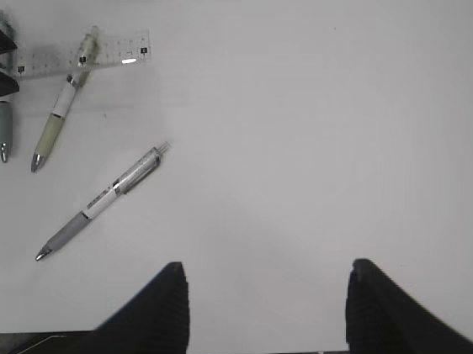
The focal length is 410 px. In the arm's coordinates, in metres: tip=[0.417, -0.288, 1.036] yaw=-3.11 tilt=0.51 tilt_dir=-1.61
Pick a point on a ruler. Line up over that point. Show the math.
Ruler: pixel (84, 52)
Spot straight below the gripper: (249, 236)
Offset right in the image ≈ -0.156 m
Offset up in the image ≈ 0.176 m
Image right, in the arm's axes = (cos(yaw), sin(yaw)) = (cos(-3.11), sin(-3.11)) = (-1.000, -0.032)
Image up, in the arm's axes = (-sin(yaw), cos(yaw)) = (0.032, -1.000)
Move = offset right · image right + offset up · image up = -0.156 · (-1.000, -0.032) + 0.176 · (0.032, -1.000) = (0.162, -0.171) m
Target = tip + move = (0.417, -0.288) + (0.162, -0.171) = (0.579, -0.459) m
Distance to move = √(0.162² + (-0.171)²) = 0.236 m
Lined up already (within 0.02 m)? 0.236 ≥ 0.02, so no
